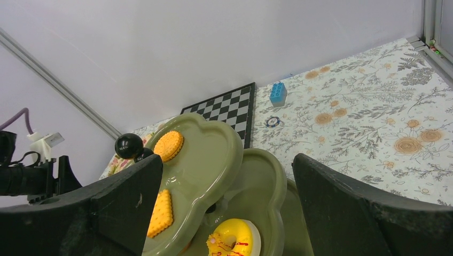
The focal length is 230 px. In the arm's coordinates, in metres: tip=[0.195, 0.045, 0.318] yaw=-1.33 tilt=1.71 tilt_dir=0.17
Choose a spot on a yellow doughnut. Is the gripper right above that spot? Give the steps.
Yellow doughnut: pixel (235, 238)
Going straight down, the gripper lands: below the image
Error right in the image ≈ -0.076 m
Error up in the image ≈ 0.025 m
Image right, in the arm's axes = (cos(yaw), sin(yaw)) = (cos(-1.33), sin(-1.33)) = (0.238, -0.971)
Image up, in the arm's axes = (-sin(yaw), cos(yaw)) = (0.971, 0.238)
Move = error right · image right + error up · image up = -0.076 · (0.238, -0.971) + 0.025 · (0.971, 0.238) = (0.006, 0.080) m
New position = tip + move = (0.195, 0.045) + (0.006, 0.080) = (0.201, 0.125) m
Length of the move = √(0.006² + 0.080²) = 0.080 m
Lined up (within 0.02 m)? 0.080 ≥ 0.02, so no
